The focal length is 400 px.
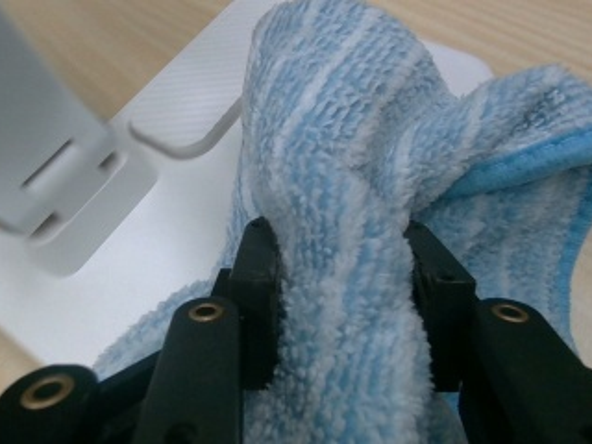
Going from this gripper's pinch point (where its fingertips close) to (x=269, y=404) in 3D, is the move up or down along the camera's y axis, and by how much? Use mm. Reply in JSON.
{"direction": "down", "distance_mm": 23}

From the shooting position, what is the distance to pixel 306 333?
2.68 inches

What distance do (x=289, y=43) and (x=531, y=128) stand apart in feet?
0.172

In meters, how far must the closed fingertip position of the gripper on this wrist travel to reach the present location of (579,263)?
0.079

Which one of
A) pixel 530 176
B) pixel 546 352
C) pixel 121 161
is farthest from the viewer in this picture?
pixel 121 161

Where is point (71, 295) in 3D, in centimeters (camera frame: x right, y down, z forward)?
(-7.8, 2.5, 13.9)

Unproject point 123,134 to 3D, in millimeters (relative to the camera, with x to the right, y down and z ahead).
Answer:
(-75, -38, 174)

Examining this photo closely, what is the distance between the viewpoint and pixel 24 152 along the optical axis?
0.109m

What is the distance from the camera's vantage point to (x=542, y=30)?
175mm

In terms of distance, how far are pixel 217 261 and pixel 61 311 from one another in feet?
0.193

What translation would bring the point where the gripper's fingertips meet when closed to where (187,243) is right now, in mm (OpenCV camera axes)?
(-48, -1, 31)

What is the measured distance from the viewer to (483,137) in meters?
0.078

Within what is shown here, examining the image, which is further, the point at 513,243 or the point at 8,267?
the point at 8,267

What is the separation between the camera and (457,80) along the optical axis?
0.166 m

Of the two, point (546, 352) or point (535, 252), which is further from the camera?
point (535, 252)

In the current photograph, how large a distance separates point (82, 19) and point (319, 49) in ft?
0.673

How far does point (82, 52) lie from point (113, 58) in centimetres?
2.1

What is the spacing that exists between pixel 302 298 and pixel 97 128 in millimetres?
91

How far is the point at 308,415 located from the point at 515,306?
4.0 cm

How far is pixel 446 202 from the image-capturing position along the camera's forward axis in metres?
0.091

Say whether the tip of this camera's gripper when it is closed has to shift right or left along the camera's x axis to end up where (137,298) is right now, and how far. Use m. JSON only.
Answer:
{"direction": "left", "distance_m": 0.062}

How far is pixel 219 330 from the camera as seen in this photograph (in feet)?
0.209

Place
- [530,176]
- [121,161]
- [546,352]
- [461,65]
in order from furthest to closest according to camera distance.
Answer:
[461,65]
[121,161]
[530,176]
[546,352]

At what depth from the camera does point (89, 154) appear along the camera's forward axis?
0.409 feet

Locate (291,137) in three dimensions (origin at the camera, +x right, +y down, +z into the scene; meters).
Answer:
(-0.001, -0.016, 0.078)

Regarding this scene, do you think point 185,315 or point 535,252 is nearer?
point 185,315

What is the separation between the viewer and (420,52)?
0.085 meters
